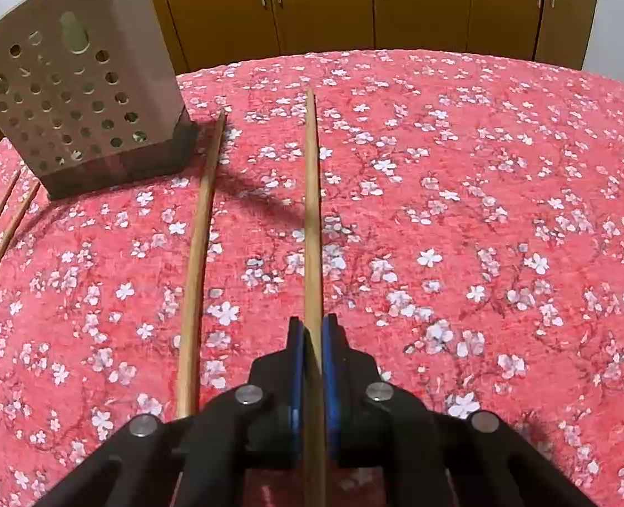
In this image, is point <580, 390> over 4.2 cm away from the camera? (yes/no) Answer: yes
